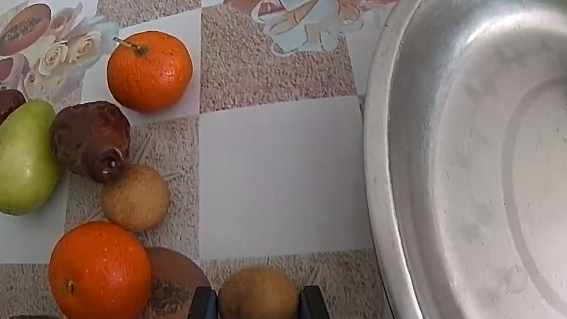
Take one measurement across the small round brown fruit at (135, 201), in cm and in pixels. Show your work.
Actual size ≈ 2.5 cm
Edge pixels: (111, 221), (164, 179)
Size in pixels = √((164 − 111)² + (221 − 179)²) = 68 px
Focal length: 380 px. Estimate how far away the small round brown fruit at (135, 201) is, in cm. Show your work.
Depth = focal length × actual size / size in pixels = 380 × 2.5 / 68 = 14.0 cm
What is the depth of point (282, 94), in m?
0.15
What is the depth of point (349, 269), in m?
0.13
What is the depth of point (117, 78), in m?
0.14
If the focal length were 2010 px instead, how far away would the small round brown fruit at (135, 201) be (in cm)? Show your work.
Depth = focal length × actual size / size in pixels = 2010 × 2.5 / 68 = 73.9 cm
